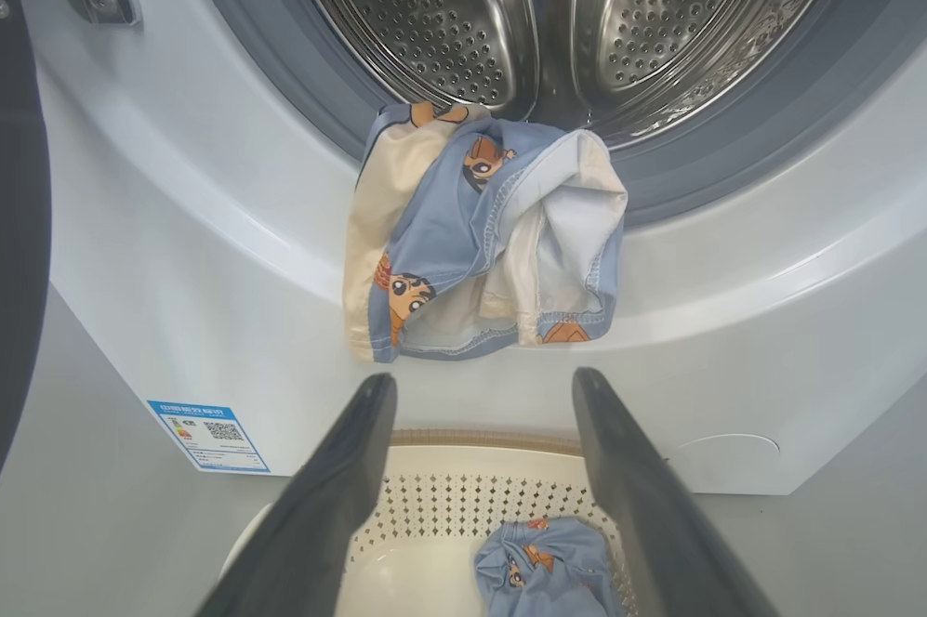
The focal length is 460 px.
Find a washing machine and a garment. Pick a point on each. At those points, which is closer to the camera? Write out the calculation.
Washing machine: pixel (842, 118), depth ≈ 21.7 cm
Garment: pixel (545, 578), depth ≈ 35.2 cm
Compare the depths: 21.7 < 35.2
Answer: washing machine
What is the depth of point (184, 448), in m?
0.393
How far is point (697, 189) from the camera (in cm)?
24.0
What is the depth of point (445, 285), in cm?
22.6
